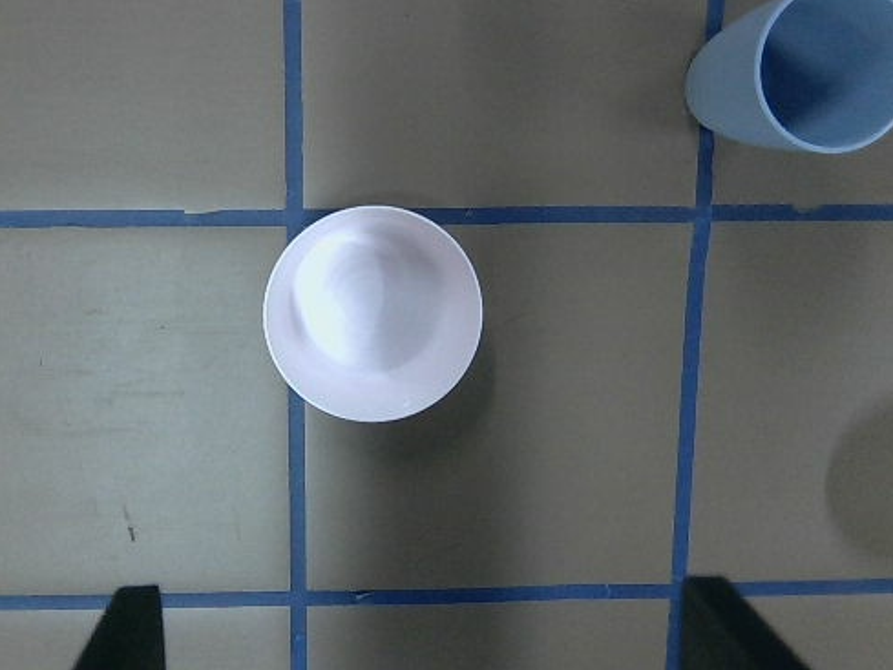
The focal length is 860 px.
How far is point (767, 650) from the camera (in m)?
0.115
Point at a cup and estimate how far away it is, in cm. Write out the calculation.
Position in the image: (371, 296)
Endpoints: (263, 314), (481, 314)
Size in the image = 481 - 263 = 218 px
True size ≈ 11.9 cm
Distance = focal length * true size / size in the image = 860 * 11.9 / 218 = 46.9 cm
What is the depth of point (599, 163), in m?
0.496
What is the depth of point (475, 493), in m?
0.533
